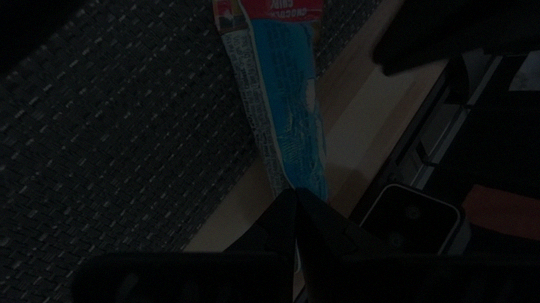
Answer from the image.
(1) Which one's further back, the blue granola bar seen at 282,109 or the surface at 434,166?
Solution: Farther: the surface at 434,166
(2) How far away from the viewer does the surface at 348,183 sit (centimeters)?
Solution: 16.9 centimetres, roughly.
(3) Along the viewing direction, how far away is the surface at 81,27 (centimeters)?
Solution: Depth: 8.3 centimetres.
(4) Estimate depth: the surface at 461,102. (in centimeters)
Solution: I'd say 22.4 centimetres.
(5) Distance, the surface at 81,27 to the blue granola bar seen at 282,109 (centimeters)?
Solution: 7.1 centimetres
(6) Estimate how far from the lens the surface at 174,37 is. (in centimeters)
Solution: Roughly 9.8 centimetres from the viewpoint.
